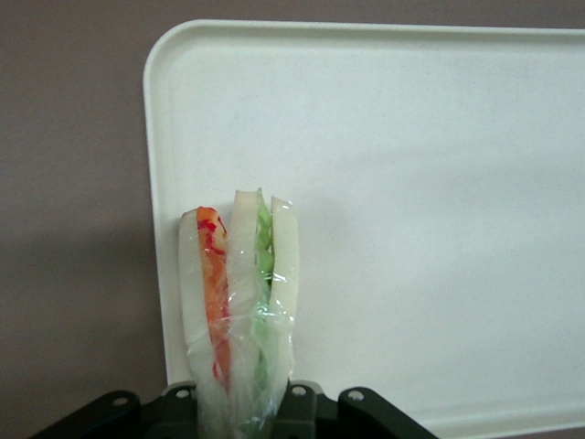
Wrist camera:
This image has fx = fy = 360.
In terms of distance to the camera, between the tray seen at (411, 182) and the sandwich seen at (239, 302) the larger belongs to the tray.
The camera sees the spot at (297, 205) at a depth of 0.218 meters.
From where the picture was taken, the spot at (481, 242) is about 0.237 meters away.
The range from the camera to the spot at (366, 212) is 0.224 meters.
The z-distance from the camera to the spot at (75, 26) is 0.196 meters.
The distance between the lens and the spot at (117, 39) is 0.199 meters.
